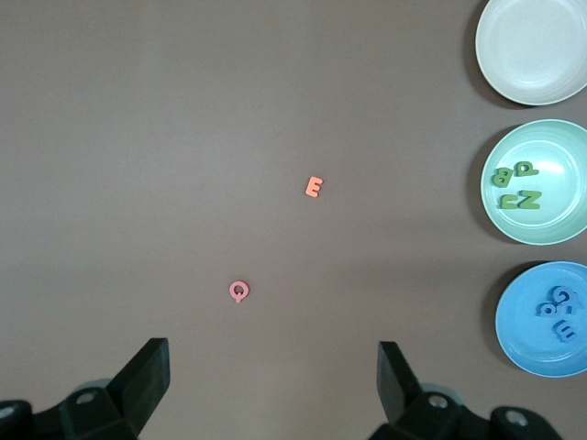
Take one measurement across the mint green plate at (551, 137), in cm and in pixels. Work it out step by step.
True span: about 19.6 cm
Edge pixels: (533, 121), (533, 245)
Span in pixels = 245 - 121 = 124 px
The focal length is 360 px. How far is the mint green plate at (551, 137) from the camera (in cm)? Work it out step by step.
Depth = focal length * true span / span in pixels = 360 * 19.6 / 124 = 56.9 cm
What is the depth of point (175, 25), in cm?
58.5
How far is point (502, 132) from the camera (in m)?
0.576
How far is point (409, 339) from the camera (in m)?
0.620
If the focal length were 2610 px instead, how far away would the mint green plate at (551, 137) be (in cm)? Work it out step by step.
Depth = focal length * true span / span in pixels = 2610 * 19.6 / 124 = 412.5 cm
